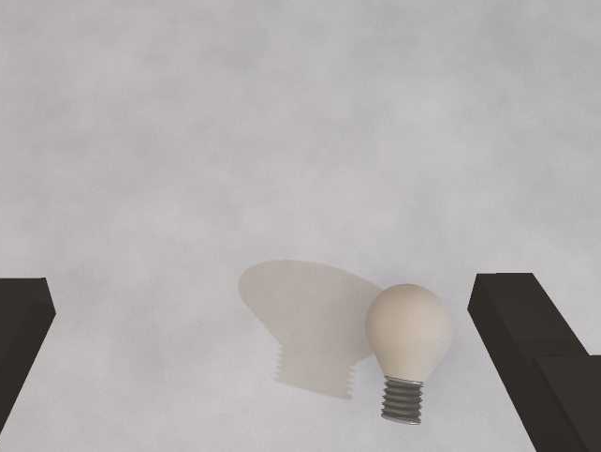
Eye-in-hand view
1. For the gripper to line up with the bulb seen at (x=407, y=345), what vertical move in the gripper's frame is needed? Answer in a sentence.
Offset is 0.085 meters down.
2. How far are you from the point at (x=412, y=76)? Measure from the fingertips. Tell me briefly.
About 0.199 meters from the point at (x=412, y=76).
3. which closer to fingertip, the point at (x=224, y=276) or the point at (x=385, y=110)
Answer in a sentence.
The point at (x=224, y=276) sits closer.
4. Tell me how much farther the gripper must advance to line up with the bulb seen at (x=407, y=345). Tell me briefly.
0.062 meters ahead.
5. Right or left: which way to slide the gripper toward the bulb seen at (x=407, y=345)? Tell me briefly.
Right, as far as I can tell.
